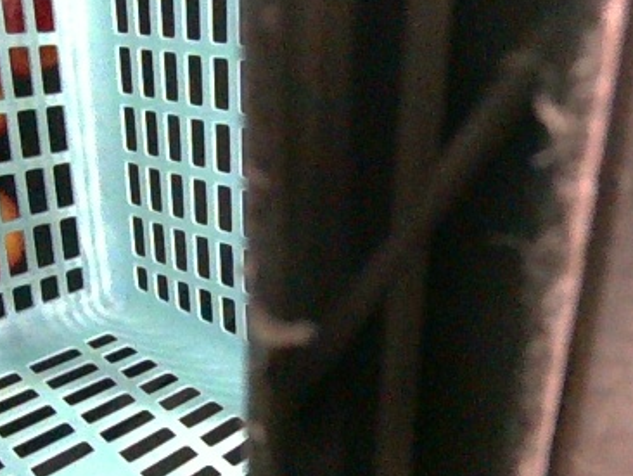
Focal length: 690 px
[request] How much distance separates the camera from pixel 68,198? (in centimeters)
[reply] The camera is 35.2 centimeters from pixel 68,198.
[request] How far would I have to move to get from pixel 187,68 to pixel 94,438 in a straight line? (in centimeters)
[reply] That's roughly 16.3 centimeters.
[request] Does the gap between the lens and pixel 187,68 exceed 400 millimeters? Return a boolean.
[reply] False
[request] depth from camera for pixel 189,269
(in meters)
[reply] Its depth is about 0.346 meters.
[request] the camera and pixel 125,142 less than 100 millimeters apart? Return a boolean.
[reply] False
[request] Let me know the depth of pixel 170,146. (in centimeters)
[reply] I'd estimate 32.9 centimeters.
